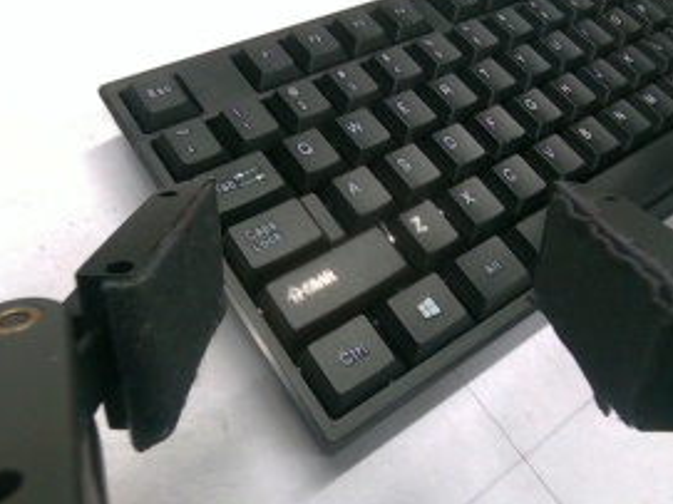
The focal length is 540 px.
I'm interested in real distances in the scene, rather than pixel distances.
pixel [296, 279]–pixel [401, 463] distance: 5 centimetres
pixel [403, 130] depth estimate: 17 centimetres
3D distance between pixel [627, 95] and pixel [644, 440]: 13 centimetres
